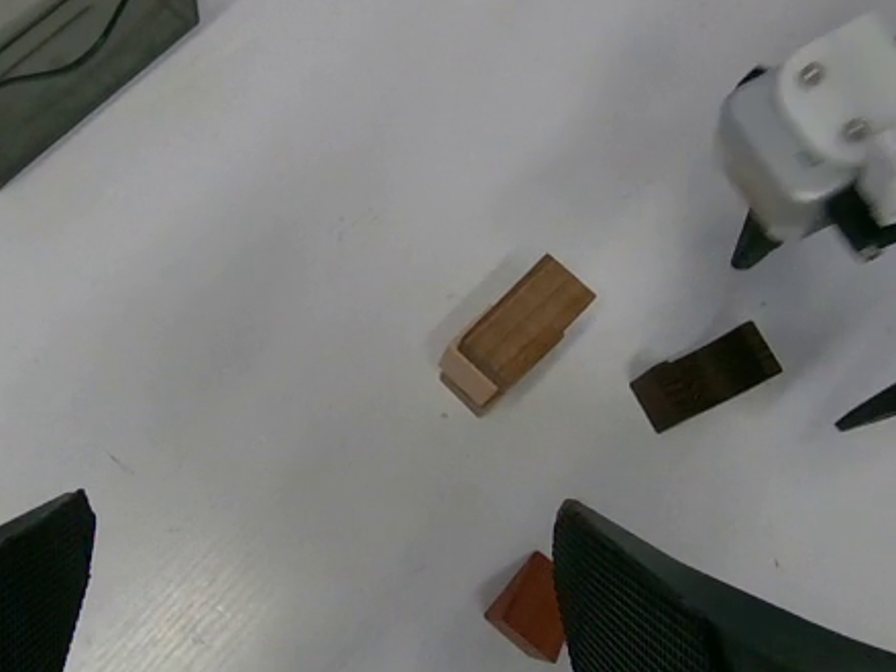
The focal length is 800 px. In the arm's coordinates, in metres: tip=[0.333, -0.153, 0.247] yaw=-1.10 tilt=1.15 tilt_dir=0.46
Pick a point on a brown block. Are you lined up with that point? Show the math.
Brown block: at (485, 361)
Where the gripper would land if it went straight down: (329, 588)
Offset right in the picture ≈ 0.067 m
Offset up in the picture ≈ 0.095 m
Picture right, in the arm's axes = (cos(yaw), sin(yaw)) = (cos(-1.10), sin(-1.10)) = (0.454, -0.891)
Picture up, in the arm's axes = (-sin(yaw), cos(yaw)) = (0.891, 0.454)
Move = offset right × picture right + offset up × picture up = 0.067 × (0.454, -0.891) + 0.095 × (0.891, 0.454) = (0.115, -0.017) m
New position = tip + move = (0.333, -0.153) + (0.115, -0.017) = (0.448, -0.170) m
Distance to move = √(0.115² + (-0.017)²) = 0.116 m
Lined up (within 0.02 m)? 0.116 ≥ 0.02, so no
